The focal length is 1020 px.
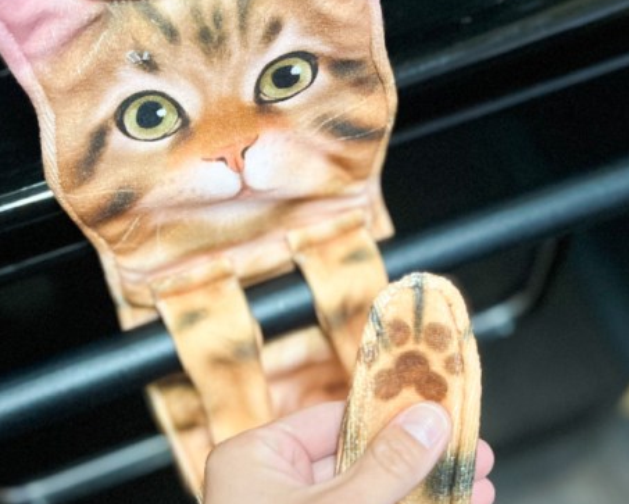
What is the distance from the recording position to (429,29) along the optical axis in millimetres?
440

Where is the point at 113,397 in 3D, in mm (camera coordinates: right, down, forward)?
(-86, 62, 426)

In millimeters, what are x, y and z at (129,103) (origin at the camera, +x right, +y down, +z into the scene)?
(-66, -53, 360)

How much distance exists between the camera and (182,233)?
410mm

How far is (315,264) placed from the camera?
430mm

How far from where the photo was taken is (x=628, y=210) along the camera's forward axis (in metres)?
0.50

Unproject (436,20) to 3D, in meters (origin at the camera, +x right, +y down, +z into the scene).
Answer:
(0.05, -0.10, 0.44)

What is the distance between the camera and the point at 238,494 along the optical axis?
341 millimetres

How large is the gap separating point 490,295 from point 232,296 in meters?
0.27

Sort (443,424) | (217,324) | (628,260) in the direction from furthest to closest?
(628,260) > (217,324) > (443,424)

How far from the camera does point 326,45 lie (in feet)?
1.23

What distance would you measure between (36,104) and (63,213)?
0.06 m

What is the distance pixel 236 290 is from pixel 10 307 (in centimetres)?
11

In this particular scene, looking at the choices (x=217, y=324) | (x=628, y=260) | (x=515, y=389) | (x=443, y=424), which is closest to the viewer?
(x=443, y=424)

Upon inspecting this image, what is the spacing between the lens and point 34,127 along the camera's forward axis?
0.42 meters

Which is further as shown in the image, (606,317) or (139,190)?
(606,317)

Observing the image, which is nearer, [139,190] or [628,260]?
[139,190]

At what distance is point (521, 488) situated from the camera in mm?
1079

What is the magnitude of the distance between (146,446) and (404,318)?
1.07 feet

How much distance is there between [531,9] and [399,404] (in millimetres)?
189

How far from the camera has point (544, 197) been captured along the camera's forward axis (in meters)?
0.47

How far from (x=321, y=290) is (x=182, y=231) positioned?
6 cm

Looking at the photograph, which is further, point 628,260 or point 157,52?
point 628,260
